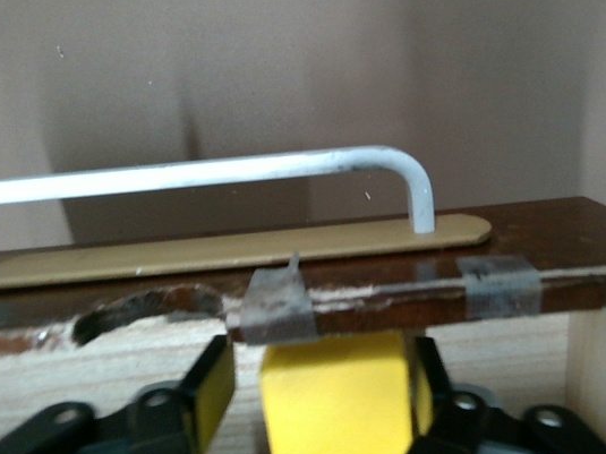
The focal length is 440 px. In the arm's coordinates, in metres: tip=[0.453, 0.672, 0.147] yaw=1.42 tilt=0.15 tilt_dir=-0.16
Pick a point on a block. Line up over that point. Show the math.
Block: at (333, 394)
Spot straight below the gripper: (327, 358)
Error right in the picture ≈ 0.002 m
Error up in the picture ≈ -0.002 m
Picture right, in the arm's axes = (cos(yaw), sin(yaw)) = (cos(1.42), sin(1.42)) = (0.150, 0.989)
Picture up, in the arm's axes = (-sin(yaw), cos(yaw)) = (-0.989, 0.150)
Move = error right * picture right + error up * picture up = 0.002 * (0.150, 0.989) + (-0.002) * (-0.989, 0.150) = (0.002, 0.002) m
Target = tip + move = (0.453, 0.672) + (0.002, 0.002) = (0.455, 0.674) m
Length of the move = sqrt(0.002^2 + 0.002^2) = 0.003 m
Already lined up (within 0.02 m)? 0.003 < 0.02, so yes
